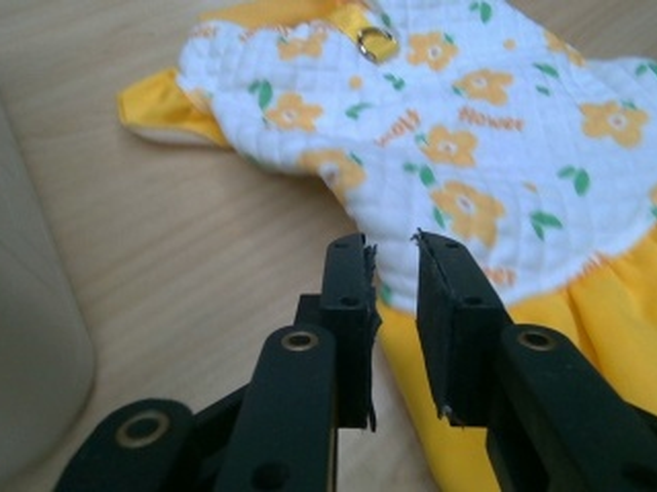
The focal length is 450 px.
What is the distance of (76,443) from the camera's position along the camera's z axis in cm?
15.5

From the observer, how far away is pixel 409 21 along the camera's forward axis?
256 mm

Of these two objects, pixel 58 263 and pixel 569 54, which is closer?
pixel 58 263

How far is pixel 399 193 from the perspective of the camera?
0.535ft

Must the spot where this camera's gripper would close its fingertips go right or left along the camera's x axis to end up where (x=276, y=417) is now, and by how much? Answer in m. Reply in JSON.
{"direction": "left", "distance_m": 0.021}

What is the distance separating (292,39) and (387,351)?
0.597ft

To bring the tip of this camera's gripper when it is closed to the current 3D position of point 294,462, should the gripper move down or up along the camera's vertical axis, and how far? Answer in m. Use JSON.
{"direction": "down", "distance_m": 0.017}

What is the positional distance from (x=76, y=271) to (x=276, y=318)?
9.0 centimetres

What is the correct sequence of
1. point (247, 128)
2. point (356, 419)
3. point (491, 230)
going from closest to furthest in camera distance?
1. point (356, 419)
2. point (491, 230)
3. point (247, 128)

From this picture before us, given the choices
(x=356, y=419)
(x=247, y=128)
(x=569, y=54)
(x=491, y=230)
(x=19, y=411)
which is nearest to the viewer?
(x=356, y=419)

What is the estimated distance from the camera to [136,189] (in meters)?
0.215

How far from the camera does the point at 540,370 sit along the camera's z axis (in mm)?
62

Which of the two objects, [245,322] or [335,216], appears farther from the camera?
[335,216]

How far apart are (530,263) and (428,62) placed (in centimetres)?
13.3

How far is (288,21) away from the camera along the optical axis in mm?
263

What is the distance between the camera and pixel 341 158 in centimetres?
17.4

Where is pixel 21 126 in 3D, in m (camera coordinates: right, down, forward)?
(-0.165, -0.065, 0.245)

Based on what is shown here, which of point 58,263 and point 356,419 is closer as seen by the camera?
point 356,419

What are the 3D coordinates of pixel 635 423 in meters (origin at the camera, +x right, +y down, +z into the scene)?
(0.037, 0.021, 0.052)

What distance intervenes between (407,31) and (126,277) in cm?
19.8

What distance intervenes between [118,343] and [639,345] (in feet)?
0.614

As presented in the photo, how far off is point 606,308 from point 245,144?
0.161m

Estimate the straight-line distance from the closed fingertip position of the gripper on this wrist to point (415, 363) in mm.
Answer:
45

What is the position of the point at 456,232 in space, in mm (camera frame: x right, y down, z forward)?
(47, -5, 159)

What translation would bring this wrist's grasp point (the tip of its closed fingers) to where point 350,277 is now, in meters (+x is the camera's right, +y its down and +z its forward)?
(-0.010, -0.001, -0.026)

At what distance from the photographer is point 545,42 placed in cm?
24.2

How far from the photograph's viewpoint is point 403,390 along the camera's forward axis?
146 millimetres
